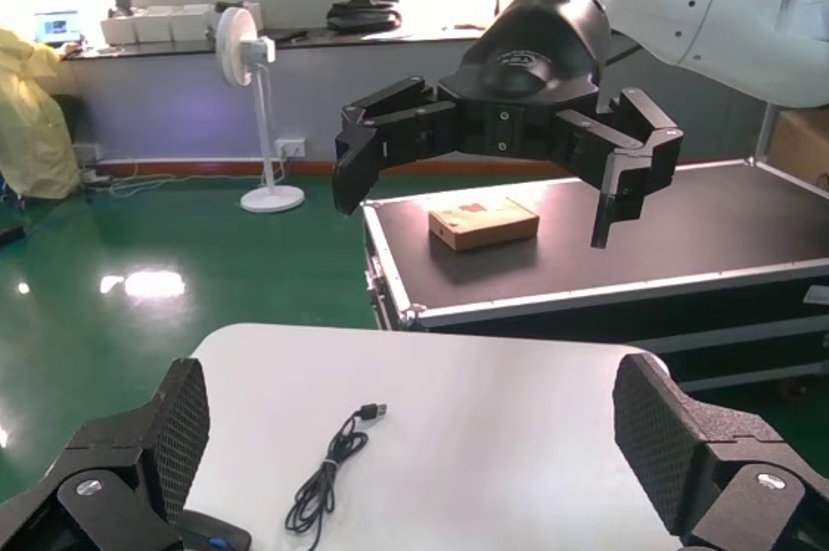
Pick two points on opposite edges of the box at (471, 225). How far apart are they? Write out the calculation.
True size: about 27.4 cm
Edge pixels: (432, 232), (535, 214)
Size in the image = sqrt((535 - 432)^2 + (232 - 214)^2) = 105 px
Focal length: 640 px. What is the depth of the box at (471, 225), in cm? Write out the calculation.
Distance = focal length * true size / size in the image = 640 * 27.4 / 105 = 167.0 cm
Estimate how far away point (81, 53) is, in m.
3.461
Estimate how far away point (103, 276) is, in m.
2.796
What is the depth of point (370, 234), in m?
1.778
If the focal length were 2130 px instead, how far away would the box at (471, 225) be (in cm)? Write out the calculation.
Distance = focal length * true size / size in the image = 2130 * 27.4 / 105 = 555.8 cm
